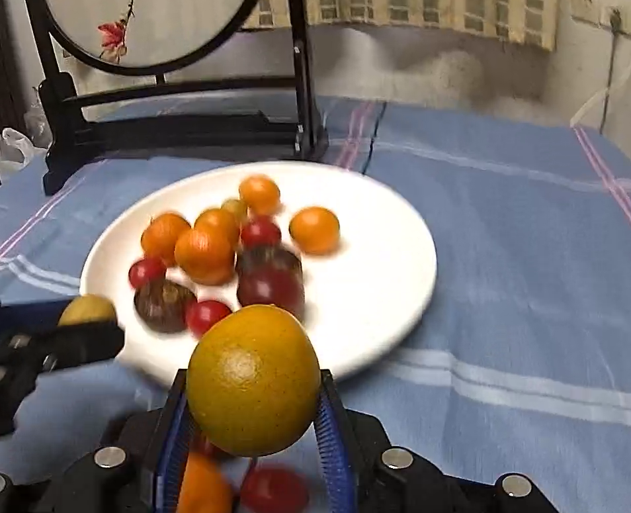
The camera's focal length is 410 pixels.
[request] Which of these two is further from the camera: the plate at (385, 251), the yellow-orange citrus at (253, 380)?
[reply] the plate
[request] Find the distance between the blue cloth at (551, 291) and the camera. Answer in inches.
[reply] 11.2 inches
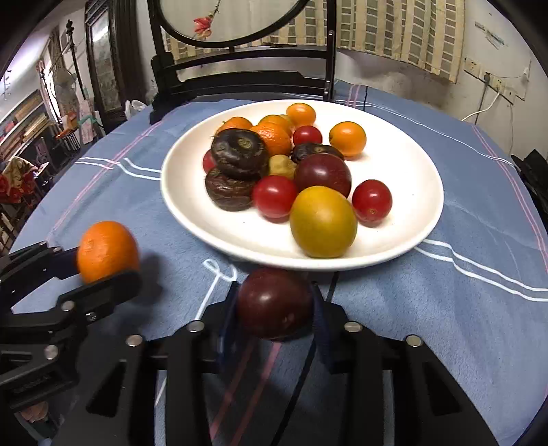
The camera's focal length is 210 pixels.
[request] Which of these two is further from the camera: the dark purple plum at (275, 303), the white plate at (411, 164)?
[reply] the white plate
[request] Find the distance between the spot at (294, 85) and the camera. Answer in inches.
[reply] 11.3 inches
